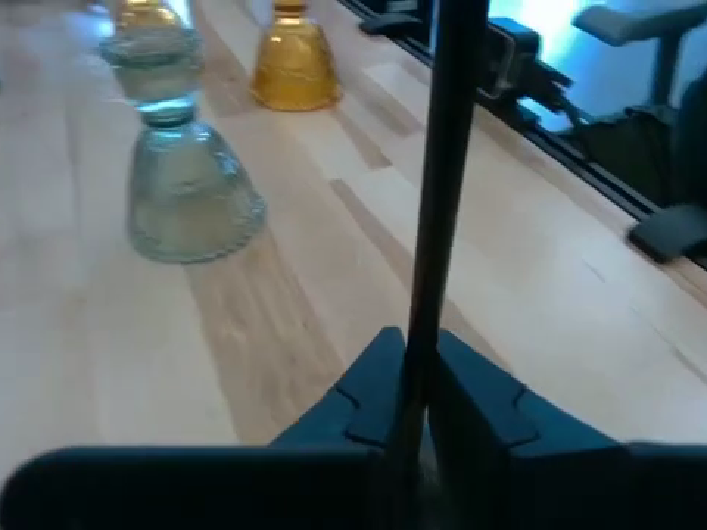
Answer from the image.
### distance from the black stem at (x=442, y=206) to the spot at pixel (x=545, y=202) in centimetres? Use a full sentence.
The distance from the black stem at (x=442, y=206) to the spot at pixel (x=545, y=202) is 23.0 cm.

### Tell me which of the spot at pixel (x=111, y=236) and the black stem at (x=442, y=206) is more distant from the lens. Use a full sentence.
Of the two, the spot at pixel (x=111, y=236) and the black stem at (x=442, y=206), the farther is the spot at pixel (x=111, y=236).

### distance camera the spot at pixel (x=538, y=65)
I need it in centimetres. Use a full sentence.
The range from the camera to the spot at pixel (x=538, y=65) is 31.8 cm.

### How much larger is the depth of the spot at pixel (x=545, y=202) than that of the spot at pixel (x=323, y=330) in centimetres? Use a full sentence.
The distance from the camera to the spot at pixel (x=545, y=202) minus the distance to the spot at pixel (x=323, y=330) comes out to 6.7 cm.

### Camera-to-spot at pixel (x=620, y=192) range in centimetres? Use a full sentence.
Measured from the camera, the spot at pixel (x=620, y=192) is 28.0 cm away.

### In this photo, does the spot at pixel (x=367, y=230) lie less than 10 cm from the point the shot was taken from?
no

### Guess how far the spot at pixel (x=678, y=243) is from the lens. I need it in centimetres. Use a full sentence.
In this image, the depth of the spot at pixel (x=678, y=243) is roughly 23.9 cm.

